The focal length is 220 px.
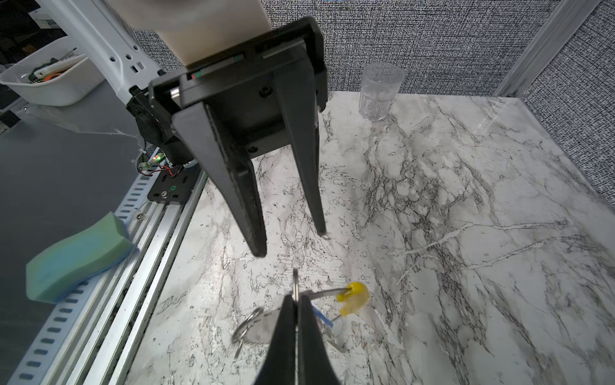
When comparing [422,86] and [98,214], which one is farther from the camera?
[422,86]

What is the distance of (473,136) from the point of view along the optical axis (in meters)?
0.463

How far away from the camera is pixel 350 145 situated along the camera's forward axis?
0.457m

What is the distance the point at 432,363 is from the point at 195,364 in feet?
0.915

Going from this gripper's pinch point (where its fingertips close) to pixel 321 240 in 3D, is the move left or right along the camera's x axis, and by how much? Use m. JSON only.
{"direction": "right", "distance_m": 0.037}

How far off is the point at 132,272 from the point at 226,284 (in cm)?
14.5

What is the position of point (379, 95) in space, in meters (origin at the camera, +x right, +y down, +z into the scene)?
(0.170, -0.174, 0.448)

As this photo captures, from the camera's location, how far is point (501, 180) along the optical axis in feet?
1.301

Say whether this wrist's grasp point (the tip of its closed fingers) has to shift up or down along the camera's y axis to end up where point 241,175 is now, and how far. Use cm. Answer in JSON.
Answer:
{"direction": "up", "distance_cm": 5.5}

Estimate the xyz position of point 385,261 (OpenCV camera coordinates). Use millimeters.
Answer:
(130, 107, 318)

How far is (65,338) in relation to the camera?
271 mm

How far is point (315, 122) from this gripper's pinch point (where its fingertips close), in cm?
8.1

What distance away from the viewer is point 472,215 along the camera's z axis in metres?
0.358

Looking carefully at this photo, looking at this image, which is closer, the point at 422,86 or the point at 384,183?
the point at 384,183

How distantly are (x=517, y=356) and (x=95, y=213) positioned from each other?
0.640 meters

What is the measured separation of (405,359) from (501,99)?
2.008 ft

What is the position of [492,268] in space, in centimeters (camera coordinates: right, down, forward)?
(28.1, 11.3, 31.0)

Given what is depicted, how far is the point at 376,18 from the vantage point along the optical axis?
50.7cm

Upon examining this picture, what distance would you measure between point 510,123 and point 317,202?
0.616 meters

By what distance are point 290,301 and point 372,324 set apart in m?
0.245

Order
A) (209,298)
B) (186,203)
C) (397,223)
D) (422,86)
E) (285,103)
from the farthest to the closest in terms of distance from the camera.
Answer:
1. (422,86)
2. (186,203)
3. (397,223)
4. (209,298)
5. (285,103)

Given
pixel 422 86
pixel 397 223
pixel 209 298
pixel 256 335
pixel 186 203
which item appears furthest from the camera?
pixel 422 86

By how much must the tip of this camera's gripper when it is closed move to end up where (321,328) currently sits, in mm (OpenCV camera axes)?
(31, 120, 178)

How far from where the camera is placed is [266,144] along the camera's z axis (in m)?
0.160

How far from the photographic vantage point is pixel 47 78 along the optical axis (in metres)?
0.520

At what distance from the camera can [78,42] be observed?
0.896 ft

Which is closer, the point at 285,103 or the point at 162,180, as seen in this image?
the point at 285,103
